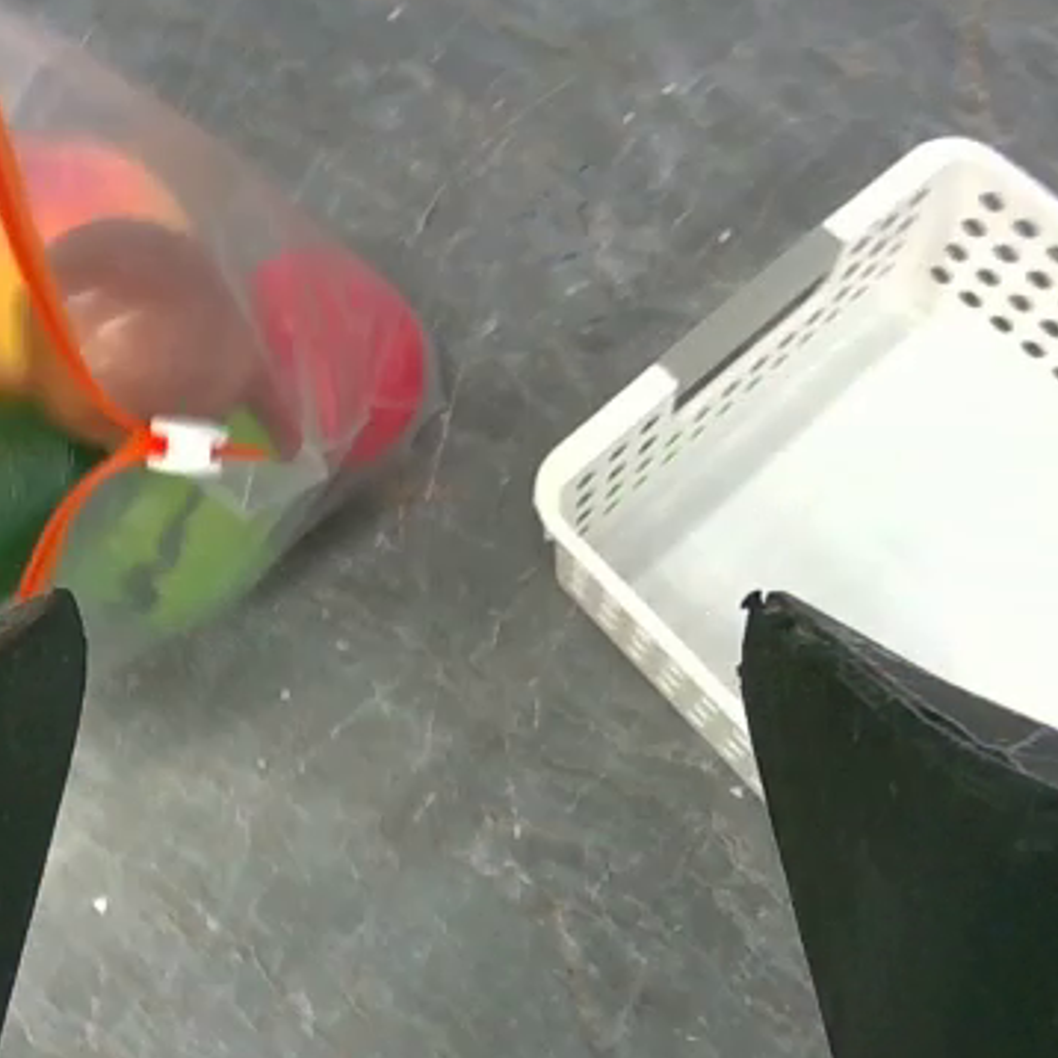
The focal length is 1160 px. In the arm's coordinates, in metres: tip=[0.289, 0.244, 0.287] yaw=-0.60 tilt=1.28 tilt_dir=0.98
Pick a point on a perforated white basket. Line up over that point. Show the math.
Perforated white basket: at (958, 429)
Spot straight below the gripper: (451, 822)
Gap right in the image ~ 0.199 m
Gap up in the image ~ 0.143 m
Image right, in the arm's axes = (cos(yaw), sin(yaw)) = (cos(-0.60), sin(-0.60)) = (0.825, -0.565)
Image up, in the arm's axes = (-sin(yaw), cos(yaw)) = (0.565, 0.825)
Move = gap right * image right + gap up * image up = 0.199 * (0.825, -0.565) + 0.143 * (0.565, 0.825) = (0.245, 0.006) m
New position = tip + move = (0.289, 0.244) + (0.245, 0.006) = (0.534, 0.250) m
Length of the move = sqrt(0.245**2 + 0.006**2) = 0.245 m
Lined up before the move (within 0.02 m)? 0.245 >= 0.02, so no
